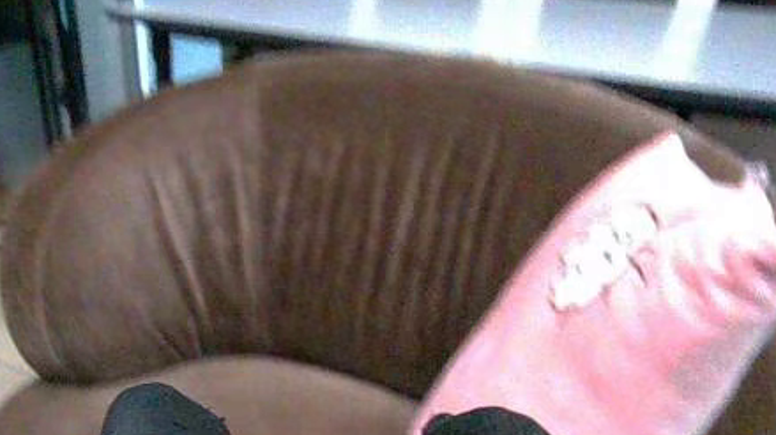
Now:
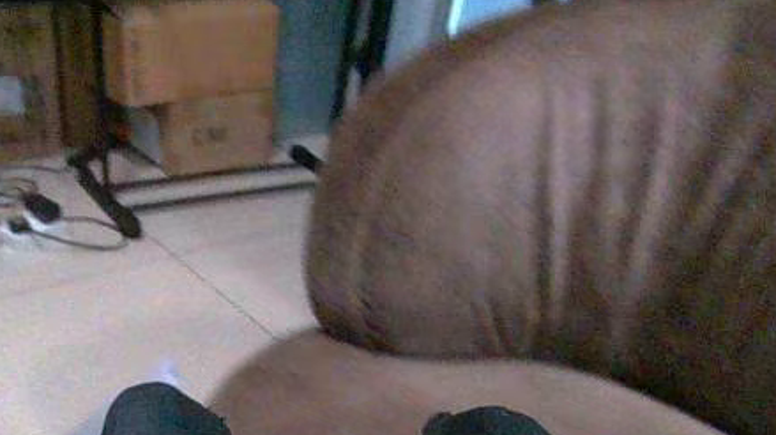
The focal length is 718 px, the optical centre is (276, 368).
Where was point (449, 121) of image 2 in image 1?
[80, 210]
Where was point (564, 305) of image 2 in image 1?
[210, 316]
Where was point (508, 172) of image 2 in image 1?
[136, 235]
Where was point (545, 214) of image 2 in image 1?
[174, 257]
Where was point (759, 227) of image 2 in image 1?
[310, 236]
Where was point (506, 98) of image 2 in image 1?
[118, 184]
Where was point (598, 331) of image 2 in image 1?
[240, 327]
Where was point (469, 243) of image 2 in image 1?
[124, 291]
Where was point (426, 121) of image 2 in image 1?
[63, 214]
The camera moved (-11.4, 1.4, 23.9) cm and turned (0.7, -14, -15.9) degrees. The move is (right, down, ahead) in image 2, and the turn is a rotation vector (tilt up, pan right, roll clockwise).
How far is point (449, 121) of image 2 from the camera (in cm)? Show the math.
In image 1: (80, 210)
Lens distortion: small
Corrected for the turn = (80, 210) rotated by (-0.7, 14, 15.9) degrees = (306, 201)
Shift in x = 306 - 449 = -143 px
Pixels from centre = 306 - 276 = 30 px
Depth = (focal length * move right - pixels from centre * move ahead) / shift = (718 * (-11.4) - 30 * 23.9) / (-143) = (-8185.2 - 717) / (-143) = -8902.2 / (-143) = 62.3 cm
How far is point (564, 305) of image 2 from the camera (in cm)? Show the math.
In image 1: (210, 316)
Lens distortion: small
Corrected for the turn = (210, 316) rotated by (-0.7, 14, 15.9) degrees = (400, 332)
Shift in x = 400 - 564 = -164 px
Pixels from centre = 400 - 276 = 124 px
Depth = (focal length * move right - pixels from centre * move ahead) / shift = (718 * (-11.4) - 124 * 23.9) / (-164) = (-8185.2 - 2963.6) / (-164) = -11148.8 / (-164) = 68.0 cm
